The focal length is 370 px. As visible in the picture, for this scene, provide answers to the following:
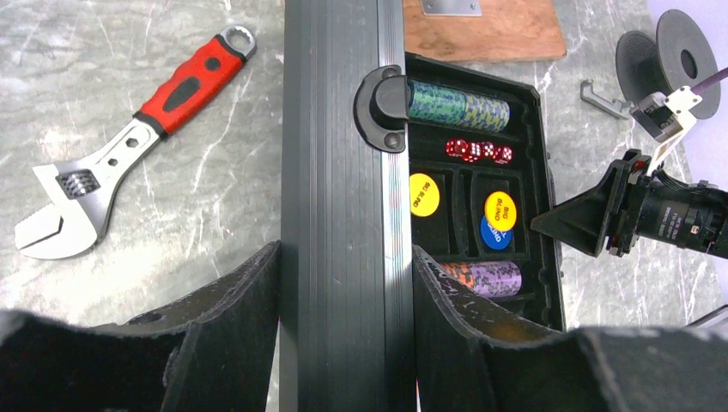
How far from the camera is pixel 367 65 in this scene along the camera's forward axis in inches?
5.31

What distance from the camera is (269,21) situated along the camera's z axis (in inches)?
14.62

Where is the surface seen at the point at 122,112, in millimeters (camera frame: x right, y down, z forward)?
(-198, -78, 301)

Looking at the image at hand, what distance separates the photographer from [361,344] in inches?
4.64

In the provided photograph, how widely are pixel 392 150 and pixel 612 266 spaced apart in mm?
572

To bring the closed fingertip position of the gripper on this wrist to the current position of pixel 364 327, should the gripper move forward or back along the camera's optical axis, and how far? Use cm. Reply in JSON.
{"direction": "back", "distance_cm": 3.0}

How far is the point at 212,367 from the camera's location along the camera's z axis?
7.4cm

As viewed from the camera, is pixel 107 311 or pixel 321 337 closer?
pixel 321 337

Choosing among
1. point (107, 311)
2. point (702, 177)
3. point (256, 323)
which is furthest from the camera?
point (702, 177)

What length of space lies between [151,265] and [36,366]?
0.290 meters

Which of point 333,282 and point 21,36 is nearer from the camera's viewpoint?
point 333,282

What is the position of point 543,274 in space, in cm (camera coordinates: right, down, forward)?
(21.5, 7.8, 43.8)

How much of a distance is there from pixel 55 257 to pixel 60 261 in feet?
0.041

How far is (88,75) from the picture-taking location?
29.5 centimetres

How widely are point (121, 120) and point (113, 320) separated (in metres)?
0.159

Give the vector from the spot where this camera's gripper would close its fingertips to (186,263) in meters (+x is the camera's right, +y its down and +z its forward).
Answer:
(-0.140, 0.029, 0.156)

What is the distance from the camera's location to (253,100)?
1.152ft

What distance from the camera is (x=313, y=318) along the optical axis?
0.115m

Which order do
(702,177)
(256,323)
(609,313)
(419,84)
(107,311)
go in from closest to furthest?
(256,323) → (107,311) → (419,84) → (609,313) → (702,177)

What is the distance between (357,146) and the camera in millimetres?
129

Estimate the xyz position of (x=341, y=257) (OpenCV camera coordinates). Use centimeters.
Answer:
(-0.7, 1.6, 12.1)

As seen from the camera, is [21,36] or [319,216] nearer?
[319,216]

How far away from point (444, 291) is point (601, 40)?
0.747m

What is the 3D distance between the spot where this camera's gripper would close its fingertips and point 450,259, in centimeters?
26.9

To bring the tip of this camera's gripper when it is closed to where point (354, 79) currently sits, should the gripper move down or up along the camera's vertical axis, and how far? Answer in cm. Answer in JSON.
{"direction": "up", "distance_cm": 6.4}

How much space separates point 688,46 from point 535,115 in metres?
0.433

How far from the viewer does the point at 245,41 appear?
352 millimetres
